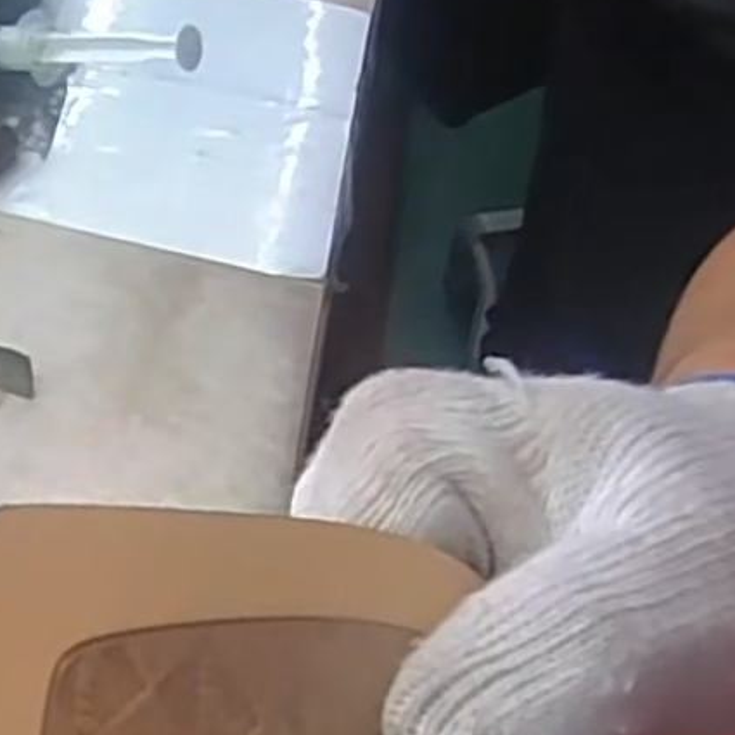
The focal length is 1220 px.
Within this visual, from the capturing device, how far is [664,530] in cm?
19.5

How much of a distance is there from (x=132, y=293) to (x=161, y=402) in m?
0.05

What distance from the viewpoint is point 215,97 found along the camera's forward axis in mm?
529

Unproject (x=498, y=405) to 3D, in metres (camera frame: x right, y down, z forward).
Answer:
(0.023, 0.006, 0.219)

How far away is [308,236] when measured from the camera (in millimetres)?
490

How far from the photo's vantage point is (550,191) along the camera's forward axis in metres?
0.83

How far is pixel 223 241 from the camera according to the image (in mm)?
484

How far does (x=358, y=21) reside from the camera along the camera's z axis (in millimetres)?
577

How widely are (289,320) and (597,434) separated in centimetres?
26.2

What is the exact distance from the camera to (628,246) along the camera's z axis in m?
0.85

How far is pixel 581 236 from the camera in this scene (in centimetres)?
84.4

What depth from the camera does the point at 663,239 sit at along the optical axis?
2.771 ft

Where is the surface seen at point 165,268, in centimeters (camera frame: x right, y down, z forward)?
(-7.9, -3.9, 47.2)

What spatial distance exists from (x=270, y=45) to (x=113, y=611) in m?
0.45

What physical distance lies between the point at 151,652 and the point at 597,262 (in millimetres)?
741

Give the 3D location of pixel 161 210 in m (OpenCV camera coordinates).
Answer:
(-0.084, -0.064, 0.489)

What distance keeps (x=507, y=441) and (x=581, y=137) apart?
24.94 inches
